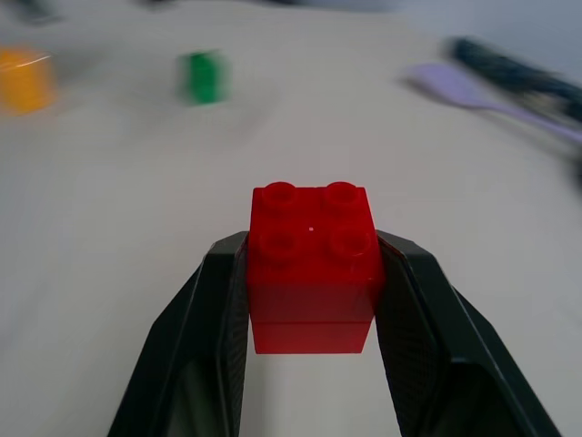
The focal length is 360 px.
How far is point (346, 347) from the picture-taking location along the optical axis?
0.100 metres

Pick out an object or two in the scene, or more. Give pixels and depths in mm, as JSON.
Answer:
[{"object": "red cube", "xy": [310, 266], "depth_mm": 80}]

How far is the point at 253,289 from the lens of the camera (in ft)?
0.265

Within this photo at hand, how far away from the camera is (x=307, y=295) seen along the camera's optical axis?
0.081 metres

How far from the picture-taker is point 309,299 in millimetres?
82

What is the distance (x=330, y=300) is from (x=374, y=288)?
0.035 ft

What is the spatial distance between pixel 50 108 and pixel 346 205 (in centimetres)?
31.6

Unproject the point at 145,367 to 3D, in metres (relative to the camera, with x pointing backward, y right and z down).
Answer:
(-0.057, -0.023, 0.024)

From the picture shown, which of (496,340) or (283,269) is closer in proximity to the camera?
(496,340)

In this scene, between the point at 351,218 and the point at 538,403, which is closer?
the point at 538,403

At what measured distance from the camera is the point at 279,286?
0.259ft

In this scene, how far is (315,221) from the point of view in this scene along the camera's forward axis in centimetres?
8.9

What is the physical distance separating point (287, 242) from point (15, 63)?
30.7 cm

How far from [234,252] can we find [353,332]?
0.041 meters

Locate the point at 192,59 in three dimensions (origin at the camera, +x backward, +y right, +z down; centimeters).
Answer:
(-32.8, -8.6, -14.4)

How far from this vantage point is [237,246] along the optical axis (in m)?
0.079

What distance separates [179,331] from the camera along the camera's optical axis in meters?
0.061
